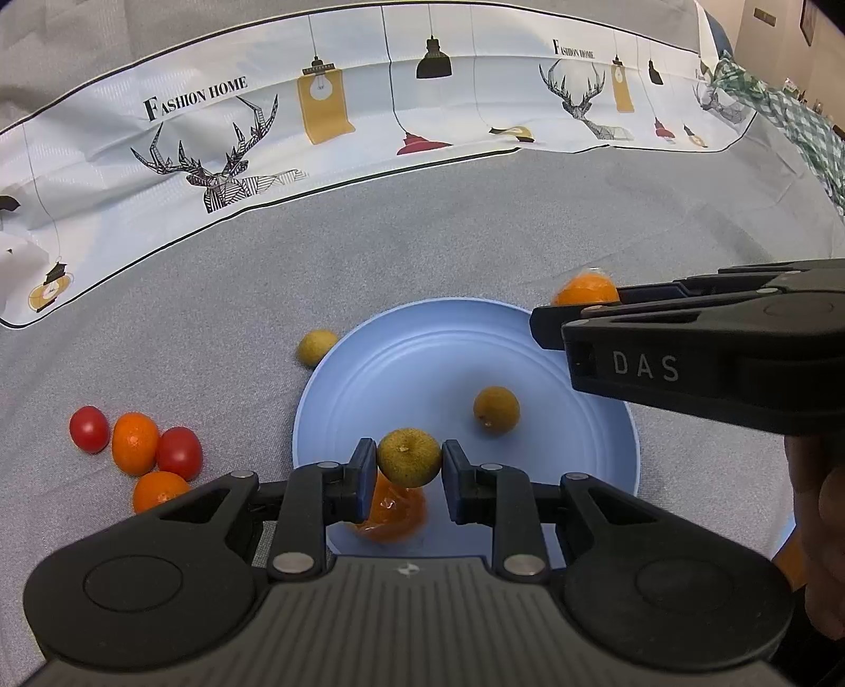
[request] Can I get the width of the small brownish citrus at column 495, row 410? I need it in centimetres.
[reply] About 2.8 centimetres
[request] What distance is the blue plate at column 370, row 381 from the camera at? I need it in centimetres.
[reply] About 24.8 centimetres
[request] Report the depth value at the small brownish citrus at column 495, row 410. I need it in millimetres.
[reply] About 223 millimetres
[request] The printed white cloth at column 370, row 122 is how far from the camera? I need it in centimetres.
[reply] About 47.1 centimetres
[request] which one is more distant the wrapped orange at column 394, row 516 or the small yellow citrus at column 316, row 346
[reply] The small yellow citrus
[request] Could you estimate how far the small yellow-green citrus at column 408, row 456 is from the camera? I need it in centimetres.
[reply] About 13.4 centimetres
